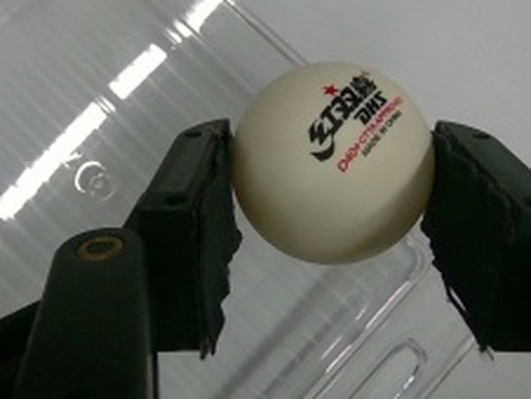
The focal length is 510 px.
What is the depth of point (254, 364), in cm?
21.3
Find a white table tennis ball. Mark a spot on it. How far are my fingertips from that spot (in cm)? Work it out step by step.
Where the fingertips would meet: at (327, 179), depth ≈ 11.4 cm
White table tennis ball: at (330, 146), depth ≈ 9.1 cm
Forward = object depth − fingertip depth = 9.1 − 11.4 = -2.3 cm
Right of the fingertips ≈ -0.1 cm
Down from the fingertips ≈ -0.7 cm
Total distance = √(forward² + right² + down²) = √((-2.3)² + (-0.1)² + (-0.7)²) = 2.4 cm
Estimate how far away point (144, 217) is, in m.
0.074
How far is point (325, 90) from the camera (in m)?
0.096
